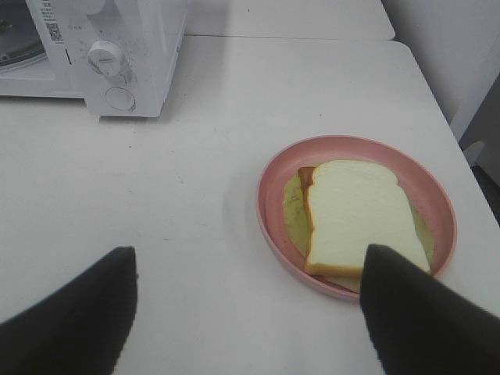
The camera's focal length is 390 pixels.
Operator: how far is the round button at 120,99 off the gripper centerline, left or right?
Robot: Left: 15.3 cm.
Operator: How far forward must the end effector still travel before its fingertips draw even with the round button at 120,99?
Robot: ~39.2 cm.
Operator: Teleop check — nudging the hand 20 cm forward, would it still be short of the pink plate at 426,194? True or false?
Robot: True.
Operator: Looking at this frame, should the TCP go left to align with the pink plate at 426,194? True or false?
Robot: False.
